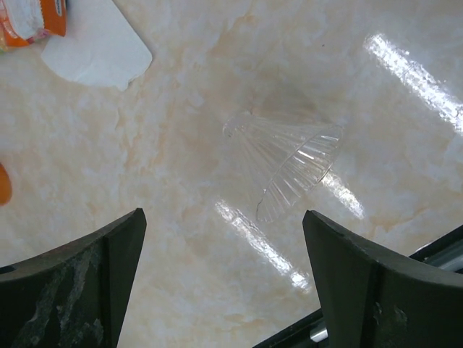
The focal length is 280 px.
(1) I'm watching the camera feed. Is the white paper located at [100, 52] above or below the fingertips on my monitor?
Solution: Above.
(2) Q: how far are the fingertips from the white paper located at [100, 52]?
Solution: 24.9 cm.
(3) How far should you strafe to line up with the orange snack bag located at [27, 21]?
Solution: Left by 20.1 cm.
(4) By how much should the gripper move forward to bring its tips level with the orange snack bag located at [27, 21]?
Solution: 22.2 cm.
